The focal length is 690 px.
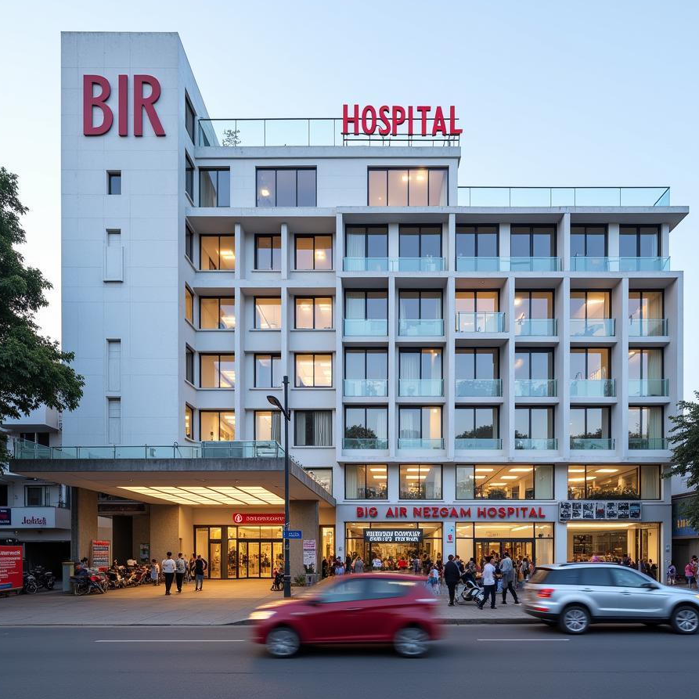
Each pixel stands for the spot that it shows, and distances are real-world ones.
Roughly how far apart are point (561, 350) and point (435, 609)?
26.4 m

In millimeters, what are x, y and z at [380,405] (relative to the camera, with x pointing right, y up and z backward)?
(1722, -3085, -37911)

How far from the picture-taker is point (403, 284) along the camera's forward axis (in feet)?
124

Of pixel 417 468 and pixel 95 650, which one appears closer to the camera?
pixel 95 650

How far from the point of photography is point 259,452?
81.2 feet

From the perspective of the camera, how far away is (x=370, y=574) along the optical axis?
42.7ft

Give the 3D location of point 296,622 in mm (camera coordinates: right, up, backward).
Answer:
(-951, -4893, -12401)

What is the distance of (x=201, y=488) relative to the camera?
29.1 metres

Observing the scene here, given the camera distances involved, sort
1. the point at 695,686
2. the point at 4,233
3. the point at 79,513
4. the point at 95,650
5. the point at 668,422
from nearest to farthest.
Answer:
1. the point at 695,686
2. the point at 95,650
3. the point at 4,233
4. the point at 79,513
5. the point at 668,422

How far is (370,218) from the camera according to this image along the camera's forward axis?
3808 centimetres

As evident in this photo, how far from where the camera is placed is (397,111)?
39453 millimetres

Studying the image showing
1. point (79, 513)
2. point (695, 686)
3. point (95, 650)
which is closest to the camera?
point (695, 686)

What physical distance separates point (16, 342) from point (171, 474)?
283 inches

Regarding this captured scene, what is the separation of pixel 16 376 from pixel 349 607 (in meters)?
14.9

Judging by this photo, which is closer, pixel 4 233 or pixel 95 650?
pixel 95 650

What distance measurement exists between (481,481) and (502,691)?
28.3 m

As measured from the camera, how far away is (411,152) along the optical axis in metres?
39.1

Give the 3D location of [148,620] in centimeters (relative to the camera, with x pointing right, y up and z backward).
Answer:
(-554, -746, -1917)

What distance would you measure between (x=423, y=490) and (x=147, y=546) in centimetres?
1525

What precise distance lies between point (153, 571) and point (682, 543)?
28.4 metres

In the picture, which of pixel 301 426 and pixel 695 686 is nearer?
pixel 695 686

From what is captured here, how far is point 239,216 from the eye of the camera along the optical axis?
37.6m

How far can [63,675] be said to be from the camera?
36.4 ft
